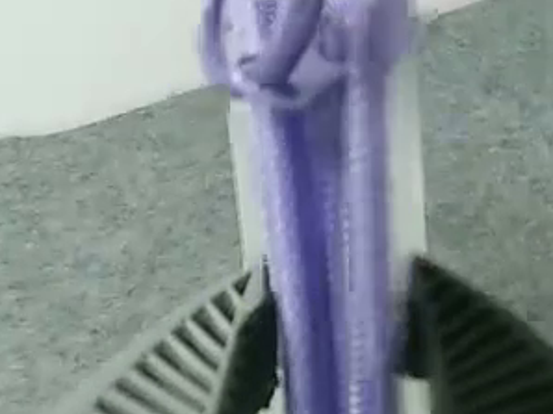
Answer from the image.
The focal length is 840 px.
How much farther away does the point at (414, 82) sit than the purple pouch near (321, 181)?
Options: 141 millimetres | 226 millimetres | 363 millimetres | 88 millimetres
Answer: 363 millimetres
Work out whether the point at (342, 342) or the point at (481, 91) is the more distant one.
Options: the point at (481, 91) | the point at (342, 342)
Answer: the point at (481, 91)
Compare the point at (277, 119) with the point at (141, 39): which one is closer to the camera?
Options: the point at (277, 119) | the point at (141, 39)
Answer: the point at (277, 119)
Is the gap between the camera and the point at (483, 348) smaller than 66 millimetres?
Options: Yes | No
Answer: No
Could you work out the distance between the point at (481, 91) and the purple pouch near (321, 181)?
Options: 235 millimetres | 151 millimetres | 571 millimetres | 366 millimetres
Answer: 366 millimetres
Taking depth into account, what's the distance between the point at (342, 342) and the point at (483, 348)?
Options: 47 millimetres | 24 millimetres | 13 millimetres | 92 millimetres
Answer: 24 millimetres
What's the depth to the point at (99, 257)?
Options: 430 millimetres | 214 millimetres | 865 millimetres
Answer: 430 millimetres
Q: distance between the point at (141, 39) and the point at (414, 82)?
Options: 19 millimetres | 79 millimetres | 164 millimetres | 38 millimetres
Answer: 164 millimetres
